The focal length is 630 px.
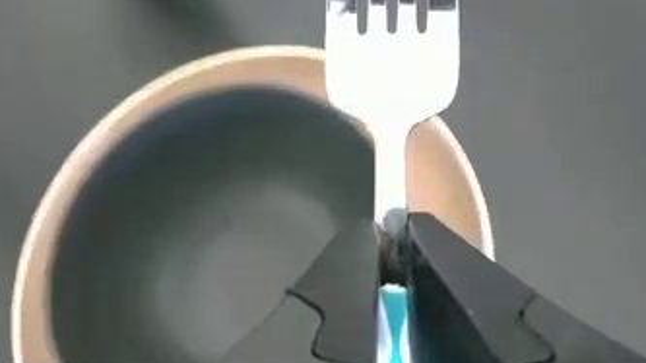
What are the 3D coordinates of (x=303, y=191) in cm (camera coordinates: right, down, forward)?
(-0.9, 0.4, 30.1)

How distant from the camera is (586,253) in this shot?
290 millimetres

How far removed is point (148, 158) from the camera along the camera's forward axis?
0.937 feet

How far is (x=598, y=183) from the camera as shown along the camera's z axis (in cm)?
30.0

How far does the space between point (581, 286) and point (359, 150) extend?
11.8cm

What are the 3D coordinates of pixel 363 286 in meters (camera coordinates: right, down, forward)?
(0.005, 0.012, 0.076)

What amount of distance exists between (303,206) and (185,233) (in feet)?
0.191

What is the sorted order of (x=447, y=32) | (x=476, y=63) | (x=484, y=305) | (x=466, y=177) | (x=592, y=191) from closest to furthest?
(x=484, y=305), (x=447, y=32), (x=466, y=177), (x=592, y=191), (x=476, y=63)

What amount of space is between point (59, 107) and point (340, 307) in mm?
380

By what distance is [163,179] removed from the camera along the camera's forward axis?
0.292 metres

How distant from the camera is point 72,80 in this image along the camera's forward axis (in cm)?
40.8

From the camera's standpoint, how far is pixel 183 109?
28.1cm

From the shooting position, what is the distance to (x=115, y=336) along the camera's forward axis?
273mm

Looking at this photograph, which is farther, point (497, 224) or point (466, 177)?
point (497, 224)

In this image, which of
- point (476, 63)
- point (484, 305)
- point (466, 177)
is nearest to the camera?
point (484, 305)

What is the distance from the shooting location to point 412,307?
0.305 feet

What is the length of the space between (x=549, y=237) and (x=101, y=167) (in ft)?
0.689

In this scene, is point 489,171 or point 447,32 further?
point 489,171

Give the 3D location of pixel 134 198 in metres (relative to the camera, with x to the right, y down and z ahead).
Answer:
(-0.086, 0.008, 0.288)

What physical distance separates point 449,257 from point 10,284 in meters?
0.340

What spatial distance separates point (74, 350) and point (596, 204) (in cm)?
24.4

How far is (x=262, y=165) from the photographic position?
30.0 cm

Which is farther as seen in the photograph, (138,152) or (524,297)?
(138,152)
